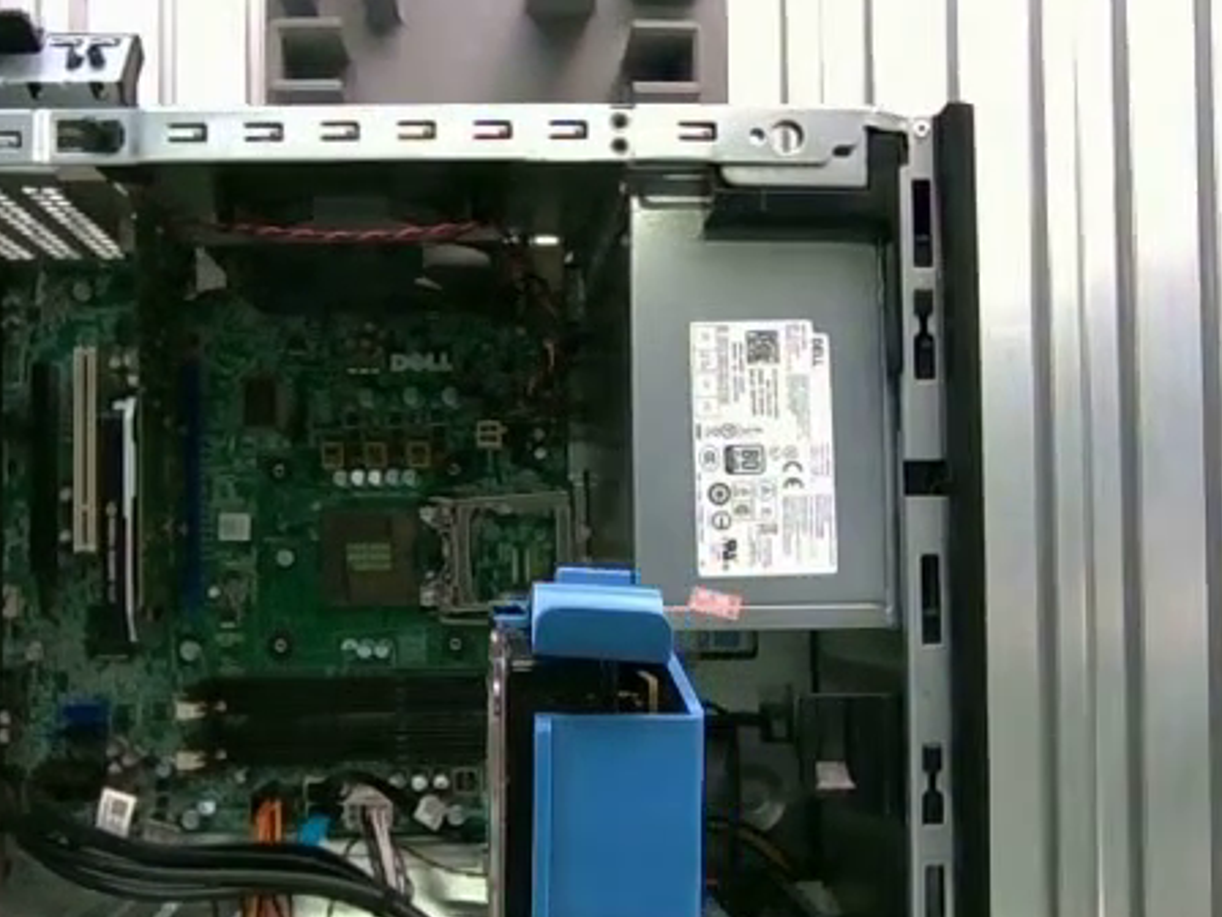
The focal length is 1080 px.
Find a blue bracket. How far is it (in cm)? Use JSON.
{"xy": [615, 773], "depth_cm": 12.6}
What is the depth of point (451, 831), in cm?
45.5
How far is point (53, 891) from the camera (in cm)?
44.5
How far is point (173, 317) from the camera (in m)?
0.429
